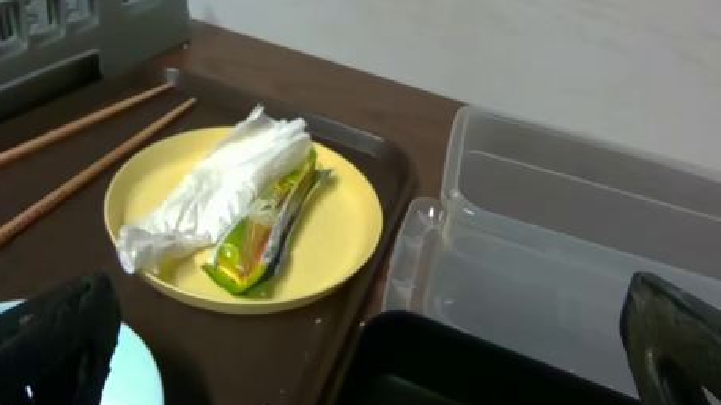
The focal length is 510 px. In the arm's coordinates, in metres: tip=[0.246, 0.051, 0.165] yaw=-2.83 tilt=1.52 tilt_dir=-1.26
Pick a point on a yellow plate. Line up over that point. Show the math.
Yellow plate: at (334, 238)
Spot straight below the gripper: below the picture
Error right in the picture ≈ 0.001 m
Error up in the picture ≈ 0.209 m
Picture right, in the arm's axes = (cos(yaw), sin(yaw)) = (cos(-2.83), sin(-2.83)) = (-0.952, -0.307)
Picture up, in the arm's axes = (-sin(yaw), cos(yaw)) = (0.307, -0.952)
Move = error right × picture right + error up × picture up = 0.001 × (-0.952, -0.307) + 0.209 × (0.307, -0.952) = (0.063, -0.199) m
Target = tip + move = (0.246, 0.051) + (0.063, -0.199) = (0.309, -0.148) m
Length of the move = √(0.063² + (-0.199)²) = 0.209 m
Lined up to begin with (within 0.02 m)? 0.209 ≥ 0.02, so no
